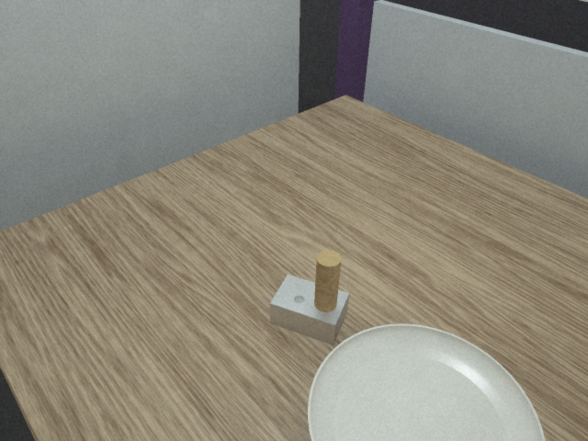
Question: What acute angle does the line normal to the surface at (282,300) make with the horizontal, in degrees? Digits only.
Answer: 90

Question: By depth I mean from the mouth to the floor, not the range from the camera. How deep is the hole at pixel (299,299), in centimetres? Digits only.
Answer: 0.3

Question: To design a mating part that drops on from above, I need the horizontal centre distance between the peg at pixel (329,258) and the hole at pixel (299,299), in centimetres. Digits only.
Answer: 2.6

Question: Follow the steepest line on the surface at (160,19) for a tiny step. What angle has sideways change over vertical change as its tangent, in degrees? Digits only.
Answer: 0

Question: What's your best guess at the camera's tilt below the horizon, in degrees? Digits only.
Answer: 39

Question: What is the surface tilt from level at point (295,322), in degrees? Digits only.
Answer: 90

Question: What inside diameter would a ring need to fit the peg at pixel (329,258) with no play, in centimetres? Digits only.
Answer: 2.2

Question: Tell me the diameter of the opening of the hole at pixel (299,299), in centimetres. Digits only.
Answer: 1.1

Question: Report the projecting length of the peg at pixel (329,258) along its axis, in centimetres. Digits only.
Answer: 6.1

